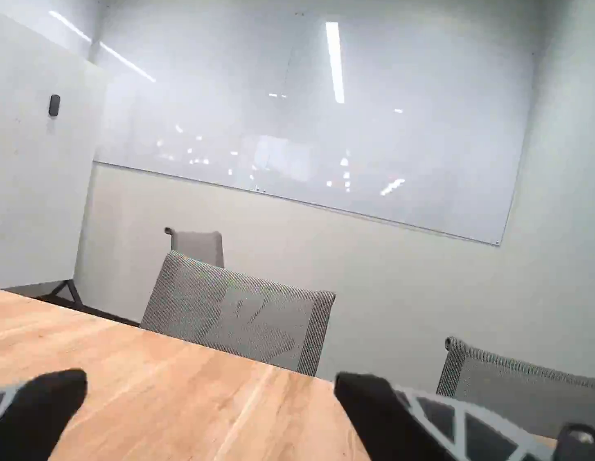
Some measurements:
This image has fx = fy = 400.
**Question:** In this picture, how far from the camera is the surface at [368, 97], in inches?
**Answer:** roughly 101.4 inches

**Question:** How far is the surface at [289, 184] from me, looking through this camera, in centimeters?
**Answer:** roughly 261.2 centimeters

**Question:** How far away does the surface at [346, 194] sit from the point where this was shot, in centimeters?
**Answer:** roughly 256.9 centimeters

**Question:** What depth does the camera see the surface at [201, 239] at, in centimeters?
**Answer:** roughly 189.1 centimeters

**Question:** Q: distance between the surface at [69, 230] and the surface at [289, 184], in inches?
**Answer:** roughly 59.7 inches

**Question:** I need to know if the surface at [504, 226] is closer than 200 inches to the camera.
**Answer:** yep

